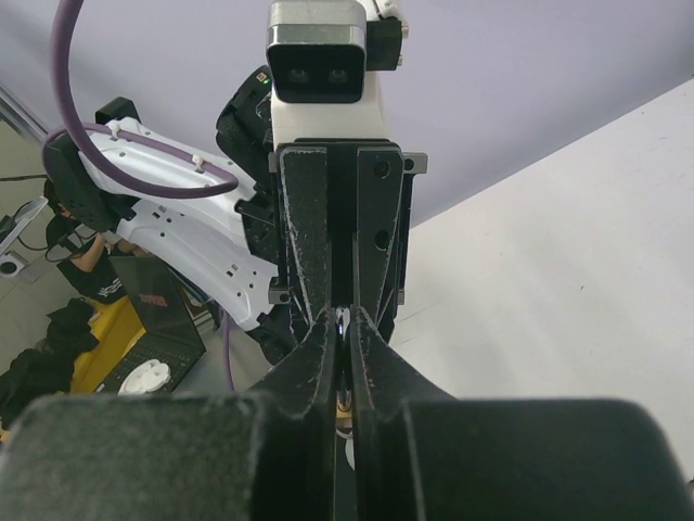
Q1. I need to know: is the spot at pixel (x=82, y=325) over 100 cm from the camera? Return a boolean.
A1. true

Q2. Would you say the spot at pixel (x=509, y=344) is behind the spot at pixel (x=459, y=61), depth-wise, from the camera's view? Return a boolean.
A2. false

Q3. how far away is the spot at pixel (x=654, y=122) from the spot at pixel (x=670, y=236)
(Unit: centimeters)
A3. ~25.3 cm

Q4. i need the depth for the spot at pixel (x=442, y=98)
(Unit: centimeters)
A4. ~71.8 cm

